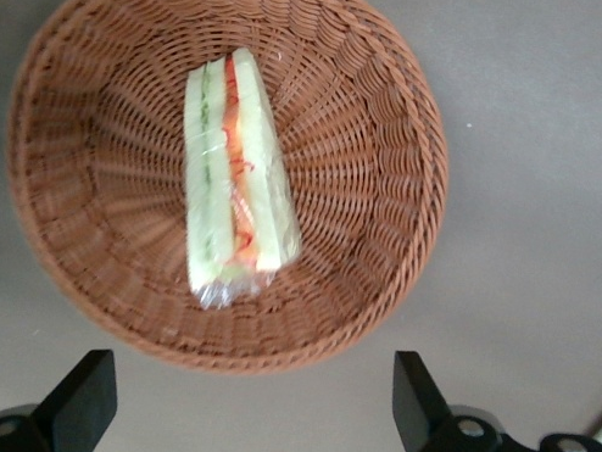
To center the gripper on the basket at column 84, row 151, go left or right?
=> left
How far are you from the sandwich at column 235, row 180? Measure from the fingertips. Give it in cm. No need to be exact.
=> 12 centimeters
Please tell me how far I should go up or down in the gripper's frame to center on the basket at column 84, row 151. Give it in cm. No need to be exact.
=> up 6 centimeters
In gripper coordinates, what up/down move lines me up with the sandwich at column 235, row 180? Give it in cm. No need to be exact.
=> up 5 centimeters
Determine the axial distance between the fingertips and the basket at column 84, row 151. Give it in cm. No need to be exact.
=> 20 centimeters
